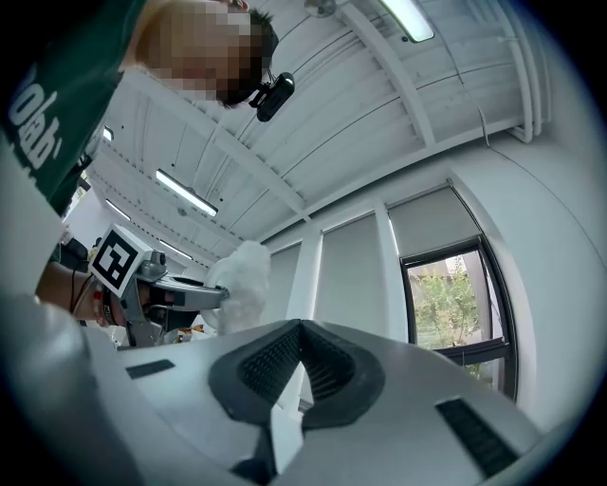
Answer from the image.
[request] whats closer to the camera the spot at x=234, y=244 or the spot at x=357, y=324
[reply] spot at x=357, y=324
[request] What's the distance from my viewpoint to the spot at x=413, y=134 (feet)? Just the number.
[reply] 3.3
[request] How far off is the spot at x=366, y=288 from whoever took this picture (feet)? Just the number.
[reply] 3.7
